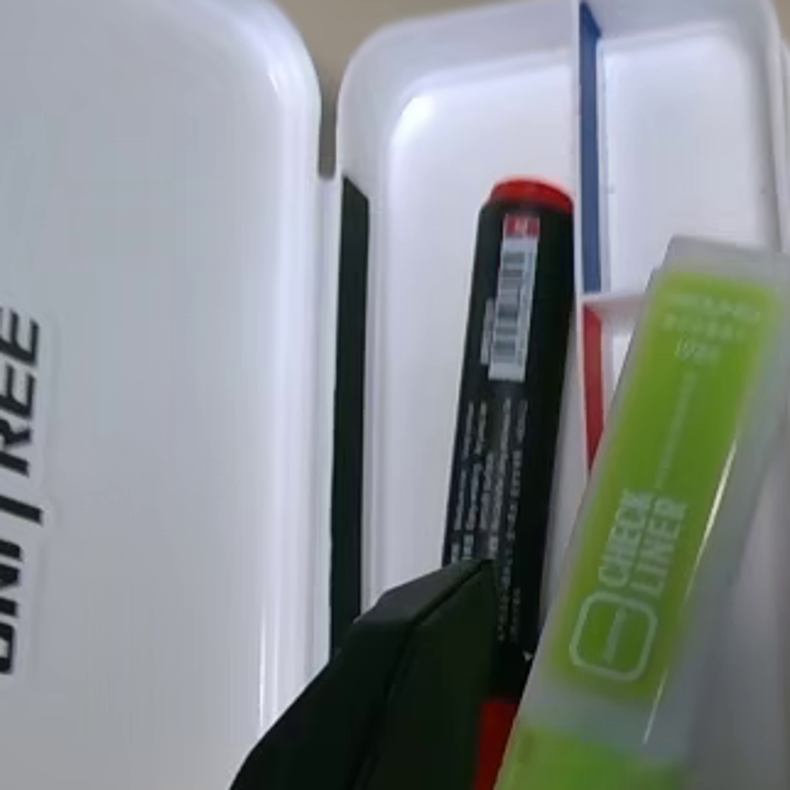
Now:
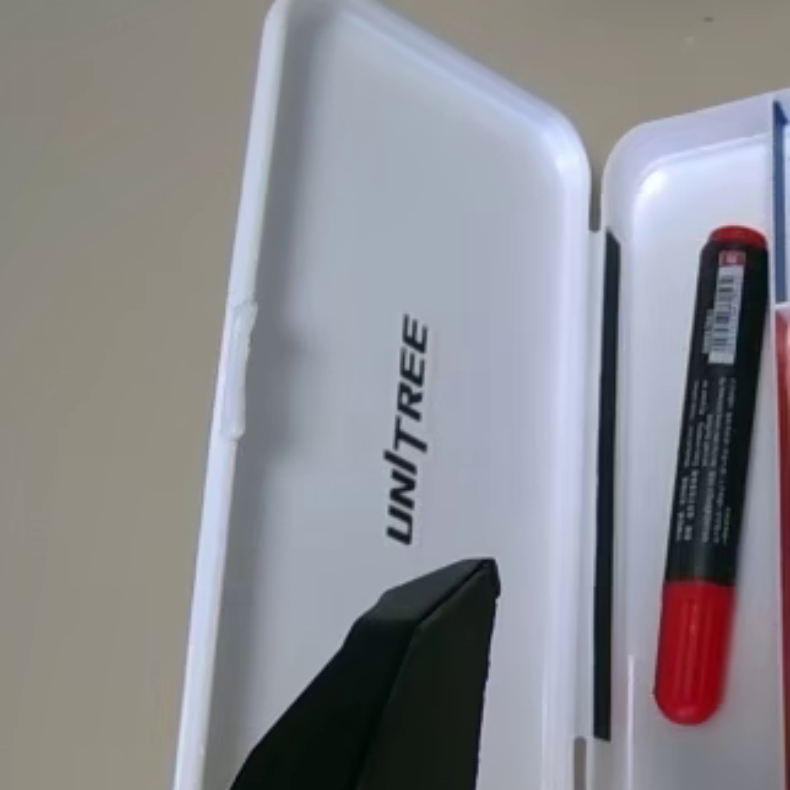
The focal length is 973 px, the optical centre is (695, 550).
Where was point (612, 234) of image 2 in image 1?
[352, 182]
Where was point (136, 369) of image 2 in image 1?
out of view
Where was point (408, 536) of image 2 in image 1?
[7, 660]
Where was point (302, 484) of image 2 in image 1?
out of view
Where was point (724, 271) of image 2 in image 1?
[511, 244]
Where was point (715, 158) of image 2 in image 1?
[500, 80]
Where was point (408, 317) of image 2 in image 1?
[1, 307]
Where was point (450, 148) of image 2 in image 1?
[72, 39]
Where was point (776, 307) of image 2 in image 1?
[584, 298]
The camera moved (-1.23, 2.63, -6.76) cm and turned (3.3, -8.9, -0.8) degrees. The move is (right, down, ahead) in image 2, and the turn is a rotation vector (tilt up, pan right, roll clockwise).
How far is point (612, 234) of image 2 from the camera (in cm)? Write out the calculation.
Same point in image 1: (352, 182)
Lens distortion: small
Without the rotation = (352, 182) rotated by (-3.3, 8.9, 0.8) degrees = (524, 255)
Shift in x = 524 - 612 = -88 px
Pixels from centre = 524 - 695 = -171 px
Depth = (focal length · move right - pixels from centre · move ahead) / shift = (973 · (-1.23) - (-171) · (-6.76)) / (-88) = (-1196.79 - 1155.96) / (-88) = -2352.75 / (-88) = 26.7 cm
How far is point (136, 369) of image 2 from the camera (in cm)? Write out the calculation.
Same point in image 1: out of view, so can't triangulate
Estimated depth ≈ 33.5 cm
